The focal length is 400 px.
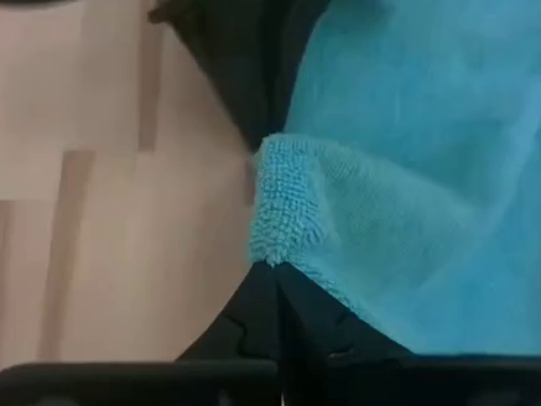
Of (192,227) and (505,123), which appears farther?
(505,123)

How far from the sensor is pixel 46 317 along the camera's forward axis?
161mm

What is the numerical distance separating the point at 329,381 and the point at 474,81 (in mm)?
194

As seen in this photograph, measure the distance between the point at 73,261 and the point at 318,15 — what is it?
0.482ft

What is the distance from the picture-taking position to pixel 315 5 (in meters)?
0.163

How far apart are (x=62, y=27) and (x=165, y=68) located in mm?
60

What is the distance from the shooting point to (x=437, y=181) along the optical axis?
0.628 ft

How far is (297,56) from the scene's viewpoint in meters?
0.170

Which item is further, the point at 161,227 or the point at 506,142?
the point at 506,142

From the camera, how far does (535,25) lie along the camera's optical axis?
0.218 m

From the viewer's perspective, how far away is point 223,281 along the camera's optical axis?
17.4 centimetres

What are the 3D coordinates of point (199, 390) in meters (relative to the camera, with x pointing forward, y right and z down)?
(0.034, -0.006, 0.016)

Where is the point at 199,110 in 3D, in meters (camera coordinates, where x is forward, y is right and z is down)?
(0.196, -0.035, -0.045)

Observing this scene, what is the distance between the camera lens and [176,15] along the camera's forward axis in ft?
0.505

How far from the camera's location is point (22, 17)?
0.199 meters

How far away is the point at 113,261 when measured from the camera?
0.560ft

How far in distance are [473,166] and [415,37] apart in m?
0.071

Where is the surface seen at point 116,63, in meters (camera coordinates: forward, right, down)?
(0.198, -0.078, -0.071)

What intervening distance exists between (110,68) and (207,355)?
0.180 m

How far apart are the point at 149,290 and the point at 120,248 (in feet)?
0.075
